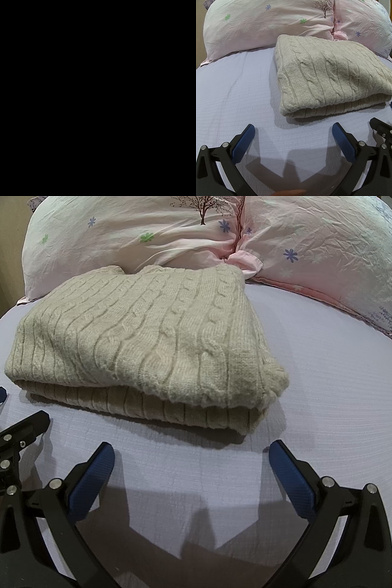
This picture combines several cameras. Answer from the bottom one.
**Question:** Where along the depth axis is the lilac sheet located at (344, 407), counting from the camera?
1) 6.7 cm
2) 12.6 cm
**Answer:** 2

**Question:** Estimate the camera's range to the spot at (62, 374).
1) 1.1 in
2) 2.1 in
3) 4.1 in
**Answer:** 3

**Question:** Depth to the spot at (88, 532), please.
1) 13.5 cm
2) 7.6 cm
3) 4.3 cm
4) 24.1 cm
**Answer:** 2

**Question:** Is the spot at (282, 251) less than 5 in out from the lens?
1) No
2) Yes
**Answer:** 1

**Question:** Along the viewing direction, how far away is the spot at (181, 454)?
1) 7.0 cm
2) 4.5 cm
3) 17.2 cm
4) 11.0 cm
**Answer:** 4

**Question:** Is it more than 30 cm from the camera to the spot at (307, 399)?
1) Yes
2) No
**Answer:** 2

